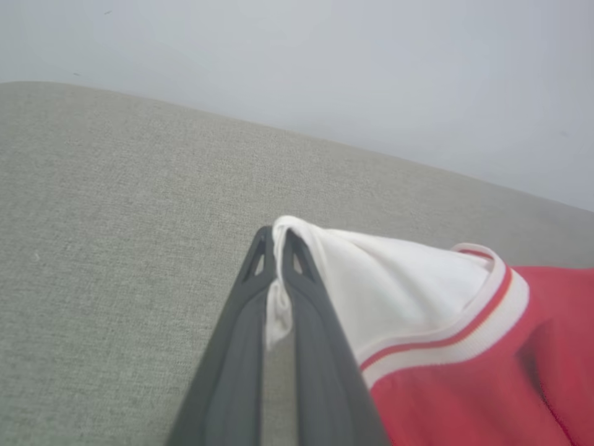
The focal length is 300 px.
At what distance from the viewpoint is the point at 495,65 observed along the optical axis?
50.1cm

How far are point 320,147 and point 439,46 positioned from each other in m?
0.286

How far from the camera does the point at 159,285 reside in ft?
0.624

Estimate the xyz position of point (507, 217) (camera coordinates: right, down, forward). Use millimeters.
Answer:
(259, -7, 376)

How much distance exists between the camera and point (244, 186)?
0.280m

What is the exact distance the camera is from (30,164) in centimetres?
23.4

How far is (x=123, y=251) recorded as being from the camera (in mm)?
199

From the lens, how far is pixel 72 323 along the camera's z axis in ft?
0.531

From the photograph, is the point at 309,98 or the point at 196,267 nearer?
the point at 196,267

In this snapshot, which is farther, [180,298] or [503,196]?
[503,196]

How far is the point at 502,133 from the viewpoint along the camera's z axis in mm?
590

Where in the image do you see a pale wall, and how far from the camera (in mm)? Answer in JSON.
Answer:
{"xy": [390, 75], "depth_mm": 507}

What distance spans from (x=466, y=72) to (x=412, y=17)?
140mm

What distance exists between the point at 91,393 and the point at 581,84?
79.2 centimetres

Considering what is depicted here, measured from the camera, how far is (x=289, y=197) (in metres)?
0.286

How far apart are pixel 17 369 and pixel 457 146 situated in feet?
2.259

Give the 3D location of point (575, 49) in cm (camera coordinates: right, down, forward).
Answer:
(46.7, -28.9, 48.5)

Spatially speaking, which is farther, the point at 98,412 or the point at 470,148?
the point at 470,148
